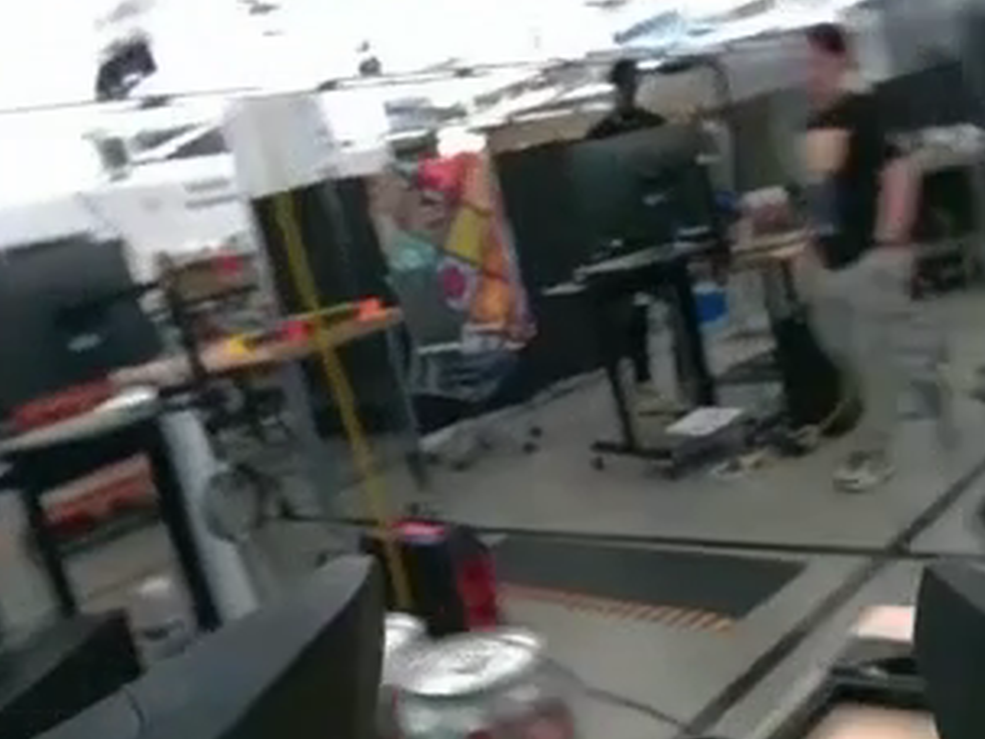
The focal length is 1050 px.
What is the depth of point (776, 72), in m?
5.056
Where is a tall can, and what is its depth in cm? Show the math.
Pixel: (487, 717)
Edge pixels: (400, 720), (568, 709)
Size in pixels = sqrt((568 - 400)^2 + (720 - 709)^2) = 168 px
Real size: about 6.2 cm
Depth = focal length * real size / size in pixels = 1050 * 6.2 / 168 = 38.8 cm
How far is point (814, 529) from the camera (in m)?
3.505
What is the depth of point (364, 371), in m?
4.685
